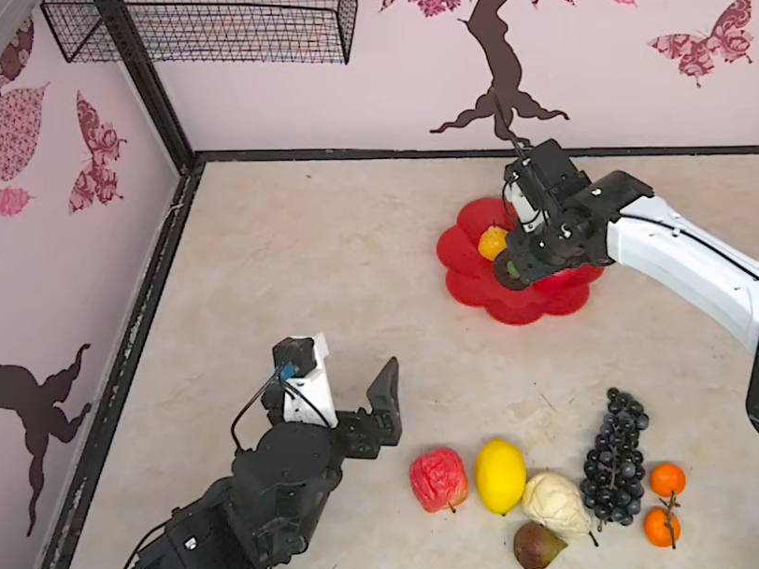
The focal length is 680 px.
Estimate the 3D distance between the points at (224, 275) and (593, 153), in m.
0.68
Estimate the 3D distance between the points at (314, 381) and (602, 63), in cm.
76.4
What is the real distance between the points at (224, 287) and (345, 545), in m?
0.44
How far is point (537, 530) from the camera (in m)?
0.79
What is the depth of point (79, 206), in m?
0.97
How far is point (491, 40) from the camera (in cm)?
111.5
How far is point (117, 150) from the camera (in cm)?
106.5
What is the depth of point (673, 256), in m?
0.60
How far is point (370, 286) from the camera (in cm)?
106.4
